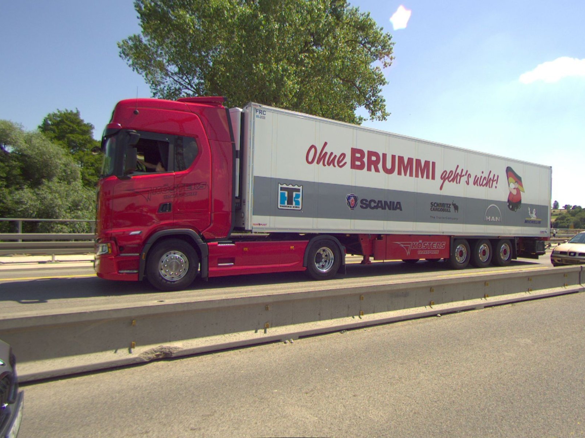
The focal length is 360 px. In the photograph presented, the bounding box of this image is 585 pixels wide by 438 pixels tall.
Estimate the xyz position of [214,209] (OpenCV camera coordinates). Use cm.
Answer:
(-168, -19, 778)

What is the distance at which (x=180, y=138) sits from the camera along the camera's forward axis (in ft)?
24.8

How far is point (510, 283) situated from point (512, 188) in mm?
7994

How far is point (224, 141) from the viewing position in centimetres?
793

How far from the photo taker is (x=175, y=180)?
7.41 meters

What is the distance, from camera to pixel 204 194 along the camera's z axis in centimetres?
771

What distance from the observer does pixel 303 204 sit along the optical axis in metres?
8.86

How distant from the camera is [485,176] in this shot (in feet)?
41.5

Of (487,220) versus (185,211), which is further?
(487,220)

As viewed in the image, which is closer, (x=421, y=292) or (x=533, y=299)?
(x=421, y=292)

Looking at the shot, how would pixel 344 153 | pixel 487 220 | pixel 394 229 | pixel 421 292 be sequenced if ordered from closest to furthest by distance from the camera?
pixel 421 292 → pixel 344 153 → pixel 394 229 → pixel 487 220

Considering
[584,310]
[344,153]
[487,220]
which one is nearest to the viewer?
[584,310]

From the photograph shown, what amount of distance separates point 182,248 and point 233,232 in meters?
1.17

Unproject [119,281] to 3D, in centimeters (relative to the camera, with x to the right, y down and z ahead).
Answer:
(-386, 134, 807)

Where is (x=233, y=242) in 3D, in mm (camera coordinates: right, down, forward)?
(-1320, 496, 8034)

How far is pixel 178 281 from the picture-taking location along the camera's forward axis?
7.37 metres

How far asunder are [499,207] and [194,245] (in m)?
11.2

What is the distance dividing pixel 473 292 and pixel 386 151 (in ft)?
15.9

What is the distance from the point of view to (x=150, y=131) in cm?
722

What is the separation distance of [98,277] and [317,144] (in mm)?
6139

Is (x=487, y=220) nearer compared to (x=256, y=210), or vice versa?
(x=256, y=210)

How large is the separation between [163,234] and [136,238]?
0.50m

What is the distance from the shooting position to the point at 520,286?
7320mm
